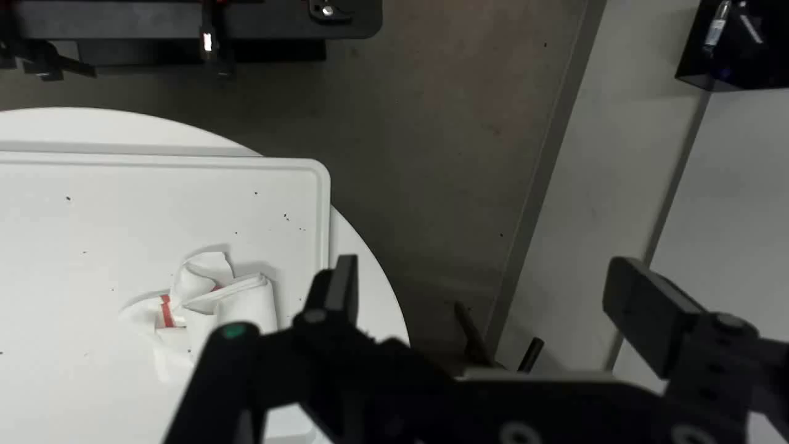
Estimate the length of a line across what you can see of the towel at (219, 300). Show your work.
Physical span ≈ 18.1 cm
Edges: (146, 339), (265, 277)
Span in pixels = √((265 − 146)² + (339 − 277)²) = 134 px
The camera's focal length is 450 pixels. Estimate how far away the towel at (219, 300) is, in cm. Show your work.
Depth = focal length × physical span ÷ span in pixels = 450 × 18.1 ÷ 134 = 60.8 cm
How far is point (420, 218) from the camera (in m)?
1.494
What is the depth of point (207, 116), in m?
1.286
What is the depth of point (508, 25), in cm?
143.5
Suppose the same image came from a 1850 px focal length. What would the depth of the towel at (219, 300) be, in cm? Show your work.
Depth = focal length × physical span ÷ span in pixels = 1850 × 18.1 ÷ 134 = 249.9 cm
